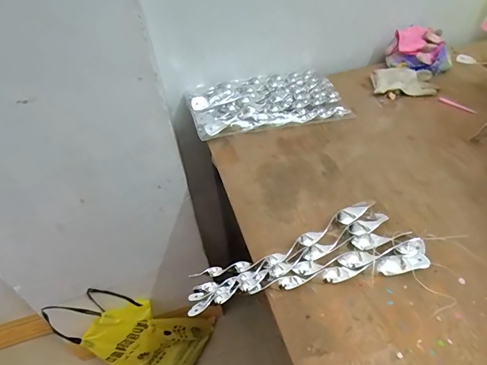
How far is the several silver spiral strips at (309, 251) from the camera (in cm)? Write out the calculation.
Edge pixels: (187, 297), (426, 249)
Actual span ≈ 31.3 cm
Apparent span = √((426 − 187)² + (297 − 249)²) = 244 px
Focal length ≈ 350 px
Distance = focal length × actual span / apparent span = 350 × 31.3 / 244 = 44.9 cm
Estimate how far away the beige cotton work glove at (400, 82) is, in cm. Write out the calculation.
Edge pixels: (372, 84), (433, 84)
Actual span ≈ 12.8 cm
Apparent span = 433 − 372 = 61 px
Distance = focal length × actual span / apparent span = 350 × 12.8 / 61 = 73.4 cm
